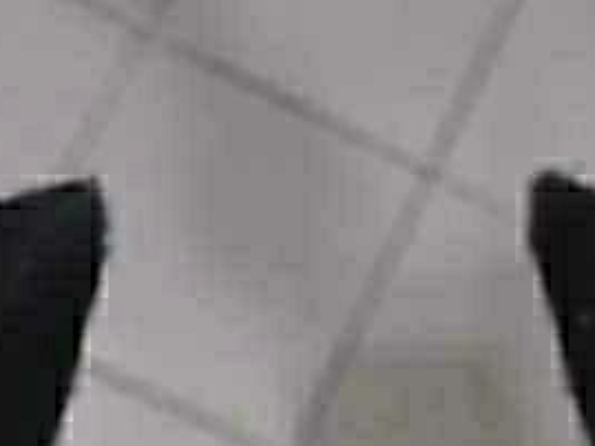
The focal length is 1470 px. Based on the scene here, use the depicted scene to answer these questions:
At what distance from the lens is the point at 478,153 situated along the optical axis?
1.27 metres

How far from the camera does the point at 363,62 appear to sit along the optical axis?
1266 millimetres

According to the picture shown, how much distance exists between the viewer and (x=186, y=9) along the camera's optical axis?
1.25 m

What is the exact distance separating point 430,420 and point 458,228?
0.544ft

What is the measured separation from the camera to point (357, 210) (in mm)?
1250

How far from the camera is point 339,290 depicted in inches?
48.79

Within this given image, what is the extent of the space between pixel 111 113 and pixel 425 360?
336 mm

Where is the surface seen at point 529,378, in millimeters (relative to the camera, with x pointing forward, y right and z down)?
(1254, 198, 133)

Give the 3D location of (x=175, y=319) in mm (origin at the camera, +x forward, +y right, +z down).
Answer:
(1216, -100, 79)

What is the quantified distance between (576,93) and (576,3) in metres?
0.08

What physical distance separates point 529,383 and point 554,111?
0.788 ft

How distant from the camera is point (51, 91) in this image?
1.22 metres

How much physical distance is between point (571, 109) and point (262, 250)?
0.30 meters

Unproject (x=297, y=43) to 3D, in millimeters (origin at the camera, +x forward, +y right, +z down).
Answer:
(1259, 0, -156)

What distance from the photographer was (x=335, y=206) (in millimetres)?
1247

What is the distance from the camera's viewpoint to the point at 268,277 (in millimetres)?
1232

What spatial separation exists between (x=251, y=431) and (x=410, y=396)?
137 mm

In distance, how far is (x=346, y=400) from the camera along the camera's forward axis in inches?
48.34
